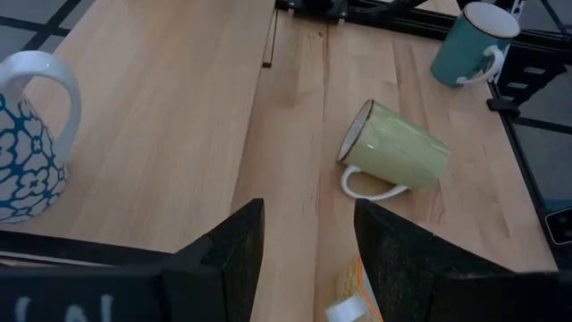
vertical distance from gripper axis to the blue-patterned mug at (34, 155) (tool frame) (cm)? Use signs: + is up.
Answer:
0.3
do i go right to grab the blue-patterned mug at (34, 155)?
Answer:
No
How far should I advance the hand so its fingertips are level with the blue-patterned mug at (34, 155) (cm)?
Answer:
6.1
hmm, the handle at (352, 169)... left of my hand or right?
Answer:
right
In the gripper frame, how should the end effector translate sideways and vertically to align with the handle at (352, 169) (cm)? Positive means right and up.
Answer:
(7.6, -8.5)
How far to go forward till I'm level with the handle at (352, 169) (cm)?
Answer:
26.9
